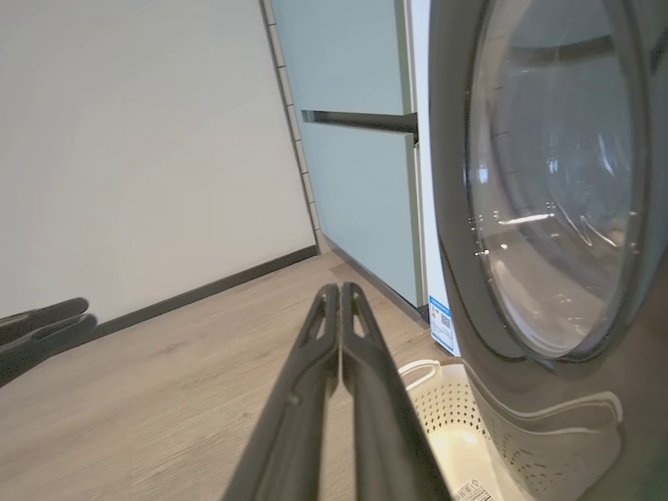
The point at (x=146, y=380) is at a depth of eighty-five centimetres.
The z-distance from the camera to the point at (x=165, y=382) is eighty-three centimetres.
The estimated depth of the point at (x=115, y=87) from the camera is eighty-six centimetres.
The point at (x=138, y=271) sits one hundred eight centimetres from the camera.
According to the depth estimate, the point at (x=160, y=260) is one hundred ten centimetres from the camera.
